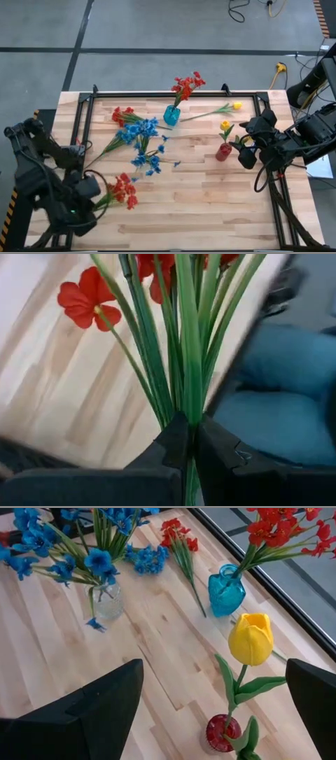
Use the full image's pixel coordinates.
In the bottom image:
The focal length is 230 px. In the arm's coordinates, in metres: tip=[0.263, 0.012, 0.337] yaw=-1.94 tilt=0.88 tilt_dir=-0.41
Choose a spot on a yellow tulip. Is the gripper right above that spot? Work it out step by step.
Yellow tulip: at (251, 639)
Spot straight below the gripper: (197, 738)
Offset right in the image ~ 0.027 m
Offset up in the image ~ 0.037 m
Image right, in the arm's axes = (cos(yaw), sin(yaw)) = (cos(-1.94), sin(-1.94)) = (-0.361, -0.933)
Image up, in the arm's axes = (-sin(yaw), cos(yaw)) = (0.933, -0.361)
Move = offset right * image right + offset up * image up = 0.027 * (-0.361, -0.933) + 0.037 * (0.933, -0.361) = (0.025, -0.039) m
Goal = tip + move = (0.263, 0.012) + (0.025, -0.039) = (0.288, -0.027) m
Length of the move = sqrt(0.025**2 + (-0.039)**2) = 0.046 m
Lined up (within 0.02 m)? 0.046 >= 0.02, so no
